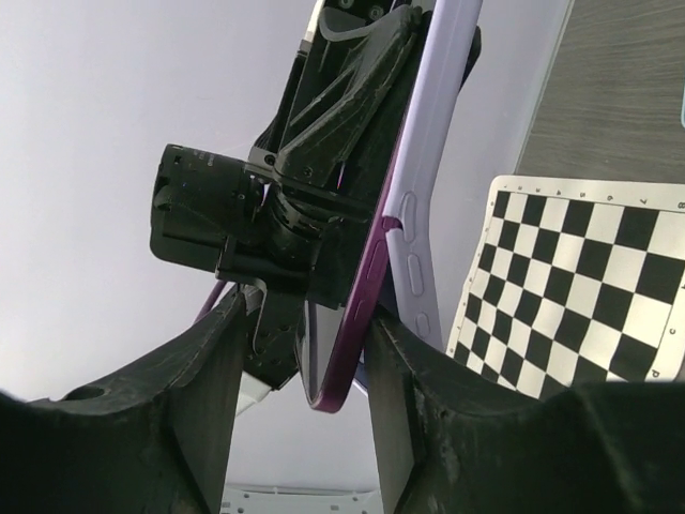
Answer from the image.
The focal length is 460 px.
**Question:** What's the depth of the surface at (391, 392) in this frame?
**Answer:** The camera is 0.102 metres from the surface at (391, 392).

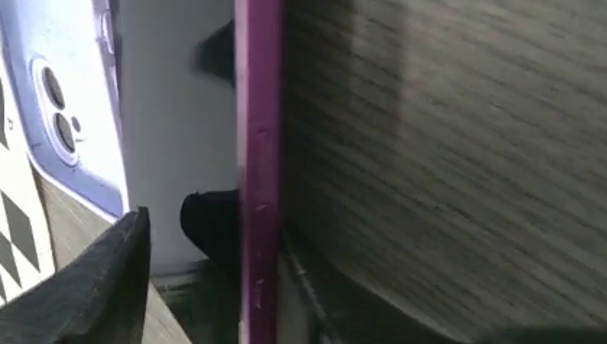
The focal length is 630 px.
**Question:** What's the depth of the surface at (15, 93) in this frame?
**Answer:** The camera is 0.230 metres from the surface at (15, 93).

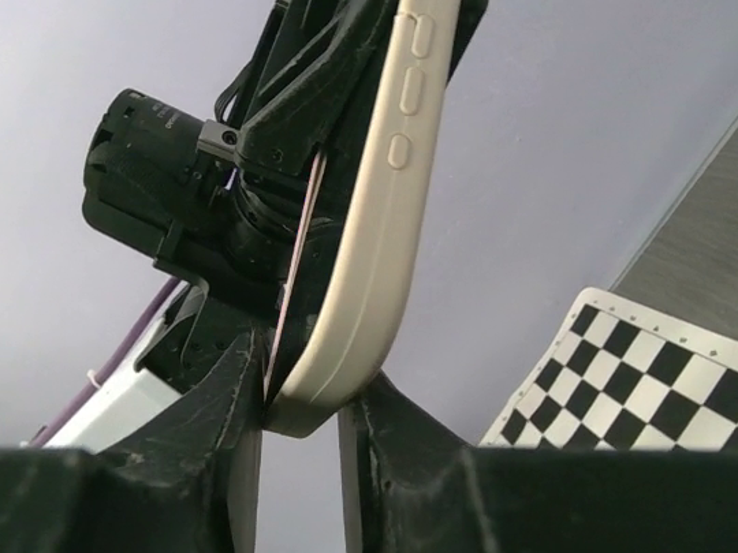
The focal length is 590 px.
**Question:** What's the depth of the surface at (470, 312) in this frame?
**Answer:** The camera is 0.764 metres from the surface at (470, 312).

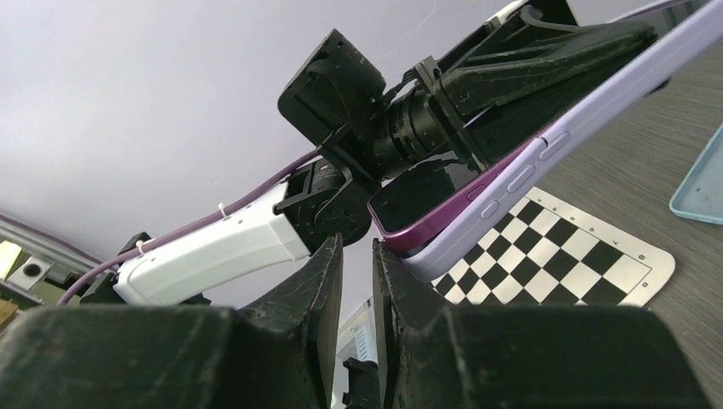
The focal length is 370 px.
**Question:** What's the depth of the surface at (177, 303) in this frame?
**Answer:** The camera is 0.345 metres from the surface at (177, 303).

